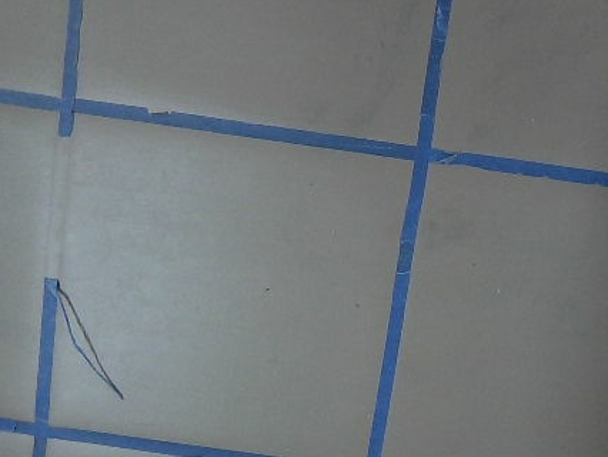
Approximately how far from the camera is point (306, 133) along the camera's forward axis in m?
0.457

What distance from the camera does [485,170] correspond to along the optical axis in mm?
450

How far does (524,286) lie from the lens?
0.459m

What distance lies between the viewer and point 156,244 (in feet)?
1.567

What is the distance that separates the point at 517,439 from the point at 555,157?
0.206m

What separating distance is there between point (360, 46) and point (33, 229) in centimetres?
26.2

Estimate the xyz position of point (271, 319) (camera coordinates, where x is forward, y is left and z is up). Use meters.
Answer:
(0.478, 0.023, -0.065)

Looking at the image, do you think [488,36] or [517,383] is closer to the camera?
[488,36]

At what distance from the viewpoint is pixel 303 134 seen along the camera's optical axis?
1.501ft

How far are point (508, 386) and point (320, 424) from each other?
140mm

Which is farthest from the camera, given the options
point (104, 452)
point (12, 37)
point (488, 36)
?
point (104, 452)

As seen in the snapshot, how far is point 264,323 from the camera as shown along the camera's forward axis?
1.571 feet

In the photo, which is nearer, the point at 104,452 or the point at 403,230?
the point at 403,230

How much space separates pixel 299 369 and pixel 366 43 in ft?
0.766

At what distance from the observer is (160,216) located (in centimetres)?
47.4

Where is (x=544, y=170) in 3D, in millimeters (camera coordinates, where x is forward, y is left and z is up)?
(446, -165, 40)

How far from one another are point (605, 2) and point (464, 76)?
0.104m

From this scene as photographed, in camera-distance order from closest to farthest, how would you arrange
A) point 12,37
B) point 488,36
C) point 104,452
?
1. point 488,36
2. point 12,37
3. point 104,452

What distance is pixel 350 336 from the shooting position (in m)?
0.475

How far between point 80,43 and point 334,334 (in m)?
0.266

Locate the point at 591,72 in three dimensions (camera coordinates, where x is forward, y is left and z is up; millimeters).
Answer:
(434, -193, 105)

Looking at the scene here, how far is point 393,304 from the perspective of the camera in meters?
0.469
